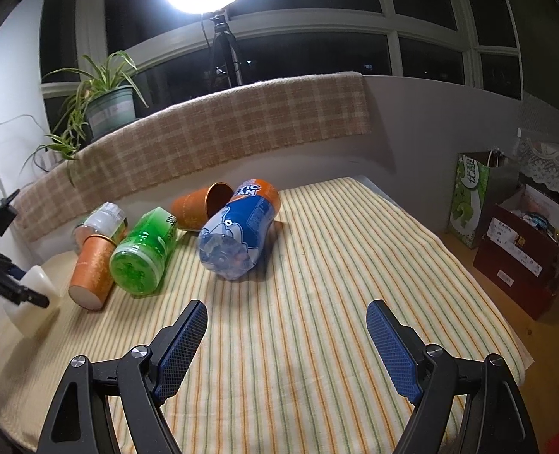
<question>Depth of pixel 242,157 from the viewer? Tell me briefly.</question>
<answer>Depth: 0.421 m.</answer>
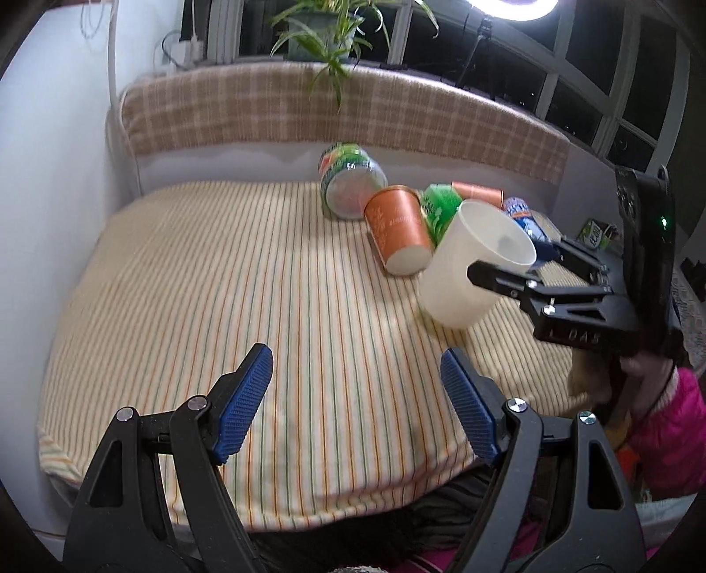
<question>Depth of pixel 142,202 from the viewer? Tell me briefly.</question>
<answer>Depth: 0.340 m.</answer>
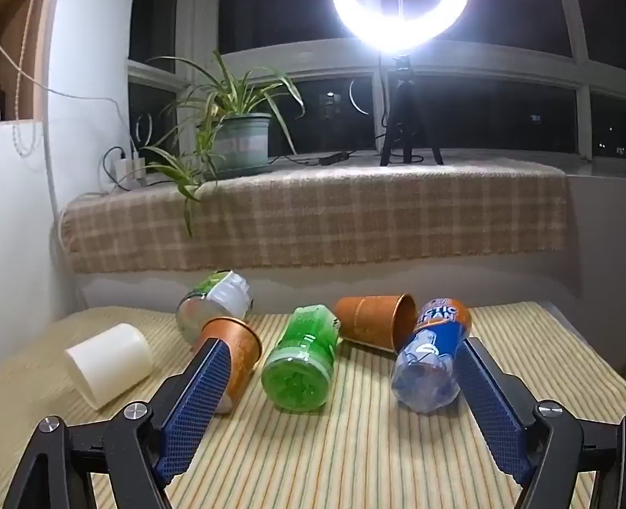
<question>Depth of pixel 556,119 from the viewer? Tell me briefly.</question>
<answer>Depth: 1.015 m.</answer>
